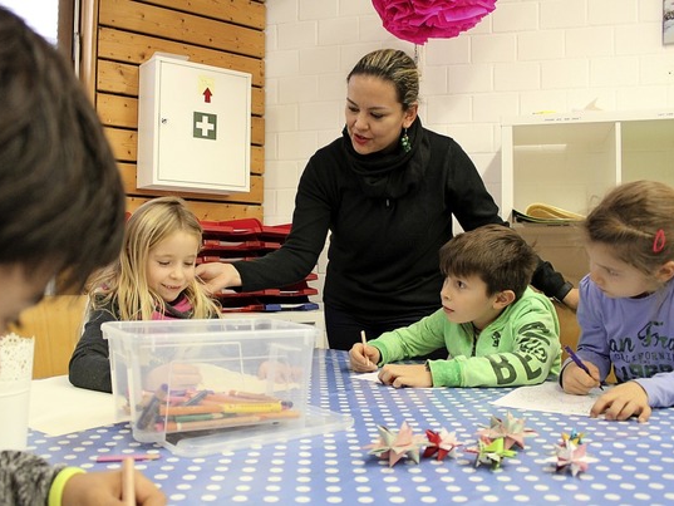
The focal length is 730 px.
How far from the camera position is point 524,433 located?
2.87 feet

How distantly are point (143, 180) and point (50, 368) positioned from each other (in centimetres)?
129

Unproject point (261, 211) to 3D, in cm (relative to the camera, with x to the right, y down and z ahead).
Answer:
(-34, -18, 325)

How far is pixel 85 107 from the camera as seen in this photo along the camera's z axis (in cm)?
44

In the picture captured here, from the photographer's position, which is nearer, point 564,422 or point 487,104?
point 564,422

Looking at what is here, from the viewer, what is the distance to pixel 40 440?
88 centimetres

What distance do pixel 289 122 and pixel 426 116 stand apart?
61 centimetres

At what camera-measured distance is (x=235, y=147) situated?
3.02 meters

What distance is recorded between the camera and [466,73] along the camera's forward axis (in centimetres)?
296

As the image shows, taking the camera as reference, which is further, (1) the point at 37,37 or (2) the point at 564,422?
(2) the point at 564,422

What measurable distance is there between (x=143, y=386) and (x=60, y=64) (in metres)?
0.53

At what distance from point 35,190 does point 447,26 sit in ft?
7.61

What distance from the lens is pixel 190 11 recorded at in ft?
9.99

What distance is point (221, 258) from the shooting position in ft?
9.07

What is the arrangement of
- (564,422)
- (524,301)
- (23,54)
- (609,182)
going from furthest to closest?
(609,182), (524,301), (564,422), (23,54)

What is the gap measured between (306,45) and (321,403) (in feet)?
7.68

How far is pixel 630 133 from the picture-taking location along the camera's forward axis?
8.67 feet

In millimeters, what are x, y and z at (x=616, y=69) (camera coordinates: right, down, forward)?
(1059, -694, 2810)

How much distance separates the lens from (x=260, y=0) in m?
3.24

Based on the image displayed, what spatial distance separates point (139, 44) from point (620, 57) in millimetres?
1858

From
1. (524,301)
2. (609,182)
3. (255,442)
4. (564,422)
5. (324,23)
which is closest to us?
(255,442)

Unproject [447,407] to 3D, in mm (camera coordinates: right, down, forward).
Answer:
(166, 233, 1113)

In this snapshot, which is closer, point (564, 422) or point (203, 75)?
point (564, 422)
